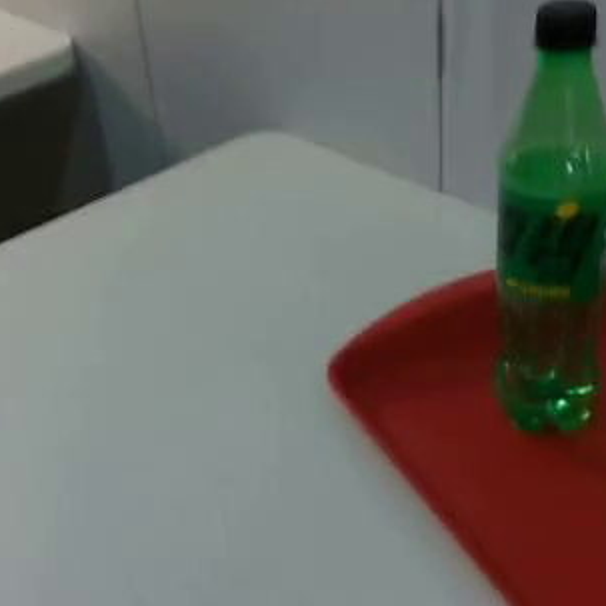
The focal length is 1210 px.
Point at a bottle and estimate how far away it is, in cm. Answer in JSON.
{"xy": [559, 167], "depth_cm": 62.5}
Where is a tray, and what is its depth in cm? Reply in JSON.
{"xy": [603, 529], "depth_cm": 65.6}
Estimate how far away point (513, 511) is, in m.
0.674
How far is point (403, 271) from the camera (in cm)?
89.4
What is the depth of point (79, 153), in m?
1.442
